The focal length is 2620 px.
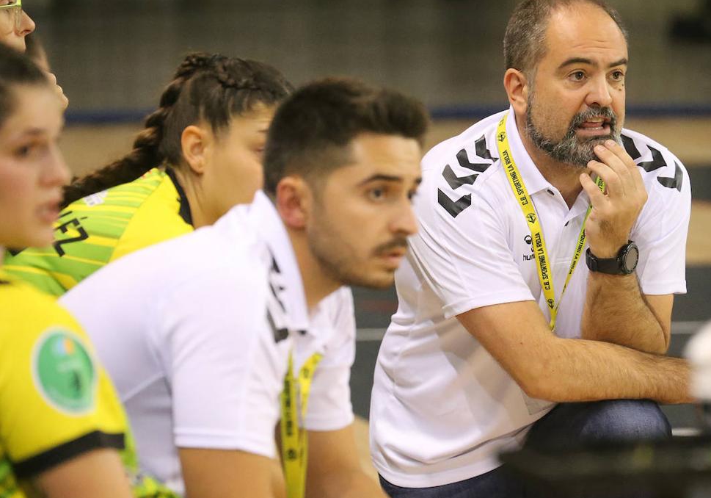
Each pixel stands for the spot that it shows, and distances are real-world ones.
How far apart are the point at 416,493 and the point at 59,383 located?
10.2ft

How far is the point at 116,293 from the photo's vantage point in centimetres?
427

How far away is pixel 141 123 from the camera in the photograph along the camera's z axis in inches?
869

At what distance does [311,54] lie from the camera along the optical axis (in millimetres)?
27942

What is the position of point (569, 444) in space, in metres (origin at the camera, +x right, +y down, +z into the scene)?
(0.33, 0.30, 4.07)

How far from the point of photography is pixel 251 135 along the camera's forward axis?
603cm

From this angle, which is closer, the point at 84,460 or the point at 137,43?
the point at 84,460

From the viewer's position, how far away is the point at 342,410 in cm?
494

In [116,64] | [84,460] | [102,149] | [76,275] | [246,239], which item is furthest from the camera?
[116,64]

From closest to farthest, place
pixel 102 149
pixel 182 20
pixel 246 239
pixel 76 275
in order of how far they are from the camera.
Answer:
pixel 246 239 → pixel 76 275 → pixel 102 149 → pixel 182 20

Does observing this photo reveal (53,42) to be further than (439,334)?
Yes

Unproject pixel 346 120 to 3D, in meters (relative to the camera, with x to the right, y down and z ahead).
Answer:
(-0.01, -0.22, 4.42)

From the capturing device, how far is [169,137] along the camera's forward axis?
6340 millimetres

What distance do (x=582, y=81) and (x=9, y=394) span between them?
3.16m

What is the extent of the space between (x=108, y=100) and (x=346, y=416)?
18947 millimetres

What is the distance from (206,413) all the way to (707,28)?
28.0 meters

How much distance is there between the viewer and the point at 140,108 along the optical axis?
22643mm

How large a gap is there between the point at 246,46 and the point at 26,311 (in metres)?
25.4

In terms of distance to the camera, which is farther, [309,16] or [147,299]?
[309,16]

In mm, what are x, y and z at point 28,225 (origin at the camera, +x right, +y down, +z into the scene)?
(-492, -36, 3954)

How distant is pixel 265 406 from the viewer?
4.15m

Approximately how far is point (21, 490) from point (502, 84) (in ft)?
71.0

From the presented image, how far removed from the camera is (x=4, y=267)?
18.1 feet
